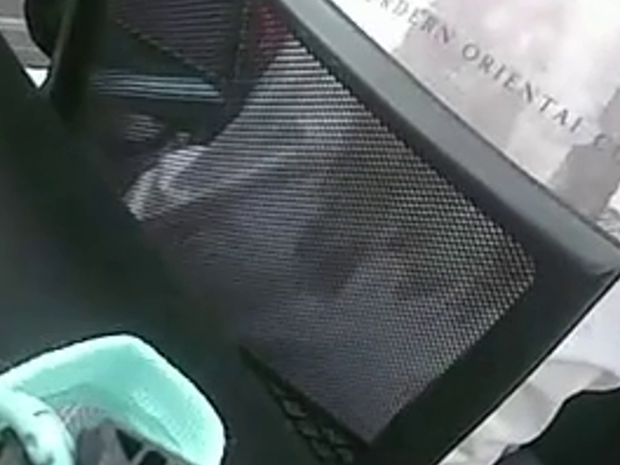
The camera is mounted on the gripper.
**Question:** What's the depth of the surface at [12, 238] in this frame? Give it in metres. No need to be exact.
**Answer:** I'd say 0.55 m.

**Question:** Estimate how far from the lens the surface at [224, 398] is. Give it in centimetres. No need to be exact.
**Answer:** Around 56 cm.

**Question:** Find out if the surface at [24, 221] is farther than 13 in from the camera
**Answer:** yes

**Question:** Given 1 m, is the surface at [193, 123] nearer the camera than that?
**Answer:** yes

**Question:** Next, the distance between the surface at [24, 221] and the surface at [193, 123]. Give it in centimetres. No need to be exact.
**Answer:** roughly 20 cm

